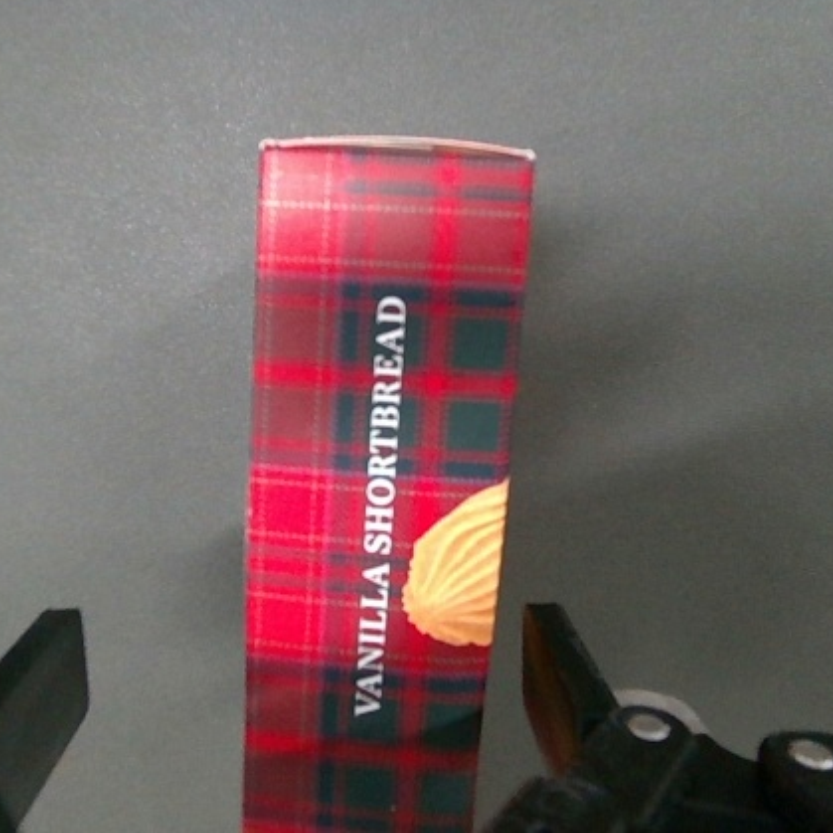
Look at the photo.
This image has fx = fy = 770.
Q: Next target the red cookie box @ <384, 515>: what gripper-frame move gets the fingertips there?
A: I'd say 1.7 centimetres to the right, 3.5 centimetres up and 3.6 centimetres back.
